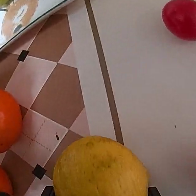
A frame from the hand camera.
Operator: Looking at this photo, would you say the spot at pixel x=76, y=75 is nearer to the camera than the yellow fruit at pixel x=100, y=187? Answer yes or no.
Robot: no
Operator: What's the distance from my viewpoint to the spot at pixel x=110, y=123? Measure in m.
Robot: 0.138
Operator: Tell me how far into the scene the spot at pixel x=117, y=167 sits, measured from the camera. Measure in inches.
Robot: 3.5
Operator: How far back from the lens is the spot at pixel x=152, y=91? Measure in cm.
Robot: 12.7
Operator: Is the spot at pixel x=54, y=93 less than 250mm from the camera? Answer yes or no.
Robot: yes
